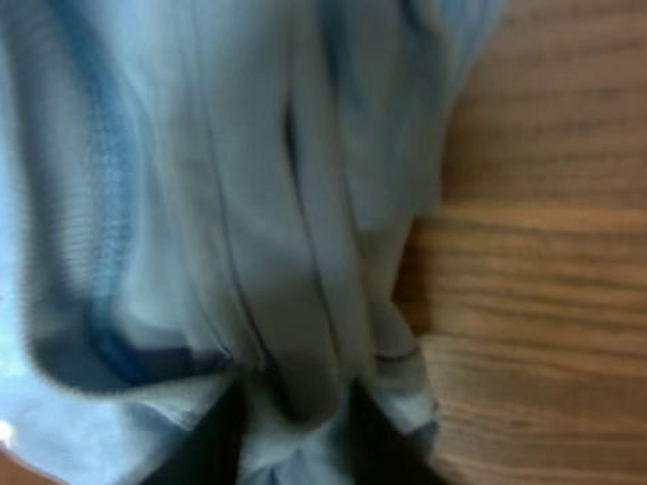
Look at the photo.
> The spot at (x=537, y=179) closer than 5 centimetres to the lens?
Nope.
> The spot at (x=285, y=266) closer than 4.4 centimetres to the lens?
Nope.
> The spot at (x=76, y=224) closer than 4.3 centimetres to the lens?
Nope.
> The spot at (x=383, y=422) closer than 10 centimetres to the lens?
Yep.
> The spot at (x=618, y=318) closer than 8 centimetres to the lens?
Nope.
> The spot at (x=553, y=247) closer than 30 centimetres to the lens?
Yep.
